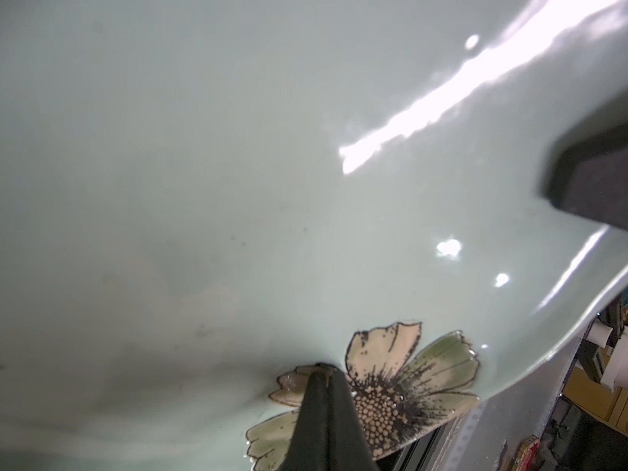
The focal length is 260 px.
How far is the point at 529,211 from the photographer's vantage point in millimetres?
67

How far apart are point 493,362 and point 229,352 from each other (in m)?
0.11

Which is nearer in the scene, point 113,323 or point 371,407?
point 113,323

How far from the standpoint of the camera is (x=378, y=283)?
0.253ft

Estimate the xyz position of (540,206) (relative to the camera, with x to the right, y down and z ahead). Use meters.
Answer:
(0.060, -0.007, 0.067)

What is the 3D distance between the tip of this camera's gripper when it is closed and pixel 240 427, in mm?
34

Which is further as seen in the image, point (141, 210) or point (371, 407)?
point (371, 407)

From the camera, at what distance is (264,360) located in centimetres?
8.4

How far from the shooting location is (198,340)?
7.5 centimetres

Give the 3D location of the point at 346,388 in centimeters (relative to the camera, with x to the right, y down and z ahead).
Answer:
(1.0, 4.3, 7.8)

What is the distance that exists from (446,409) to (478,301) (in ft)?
0.18

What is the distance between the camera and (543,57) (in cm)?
4.9

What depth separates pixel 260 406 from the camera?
0.10 meters

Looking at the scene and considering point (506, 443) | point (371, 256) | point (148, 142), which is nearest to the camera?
point (148, 142)

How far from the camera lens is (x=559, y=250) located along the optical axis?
0.258ft

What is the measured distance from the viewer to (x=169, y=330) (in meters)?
0.07

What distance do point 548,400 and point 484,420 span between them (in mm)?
297

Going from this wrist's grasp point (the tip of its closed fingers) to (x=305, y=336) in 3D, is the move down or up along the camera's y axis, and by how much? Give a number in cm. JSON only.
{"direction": "up", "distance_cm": 2.2}

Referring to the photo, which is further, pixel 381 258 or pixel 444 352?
pixel 444 352

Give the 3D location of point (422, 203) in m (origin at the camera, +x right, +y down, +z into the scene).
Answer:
(0.027, -0.007, 0.064)

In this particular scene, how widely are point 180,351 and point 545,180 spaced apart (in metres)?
0.10

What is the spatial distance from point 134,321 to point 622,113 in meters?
0.12

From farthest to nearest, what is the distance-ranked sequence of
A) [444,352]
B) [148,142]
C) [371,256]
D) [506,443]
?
[506,443], [444,352], [371,256], [148,142]

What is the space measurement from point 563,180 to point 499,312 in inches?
2.21

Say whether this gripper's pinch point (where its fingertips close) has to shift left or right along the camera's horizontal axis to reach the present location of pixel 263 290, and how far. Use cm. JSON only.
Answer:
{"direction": "left", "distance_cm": 1.7}

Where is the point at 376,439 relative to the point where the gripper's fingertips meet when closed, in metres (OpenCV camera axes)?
(0.024, 0.031, 0.018)

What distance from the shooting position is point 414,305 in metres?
0.09
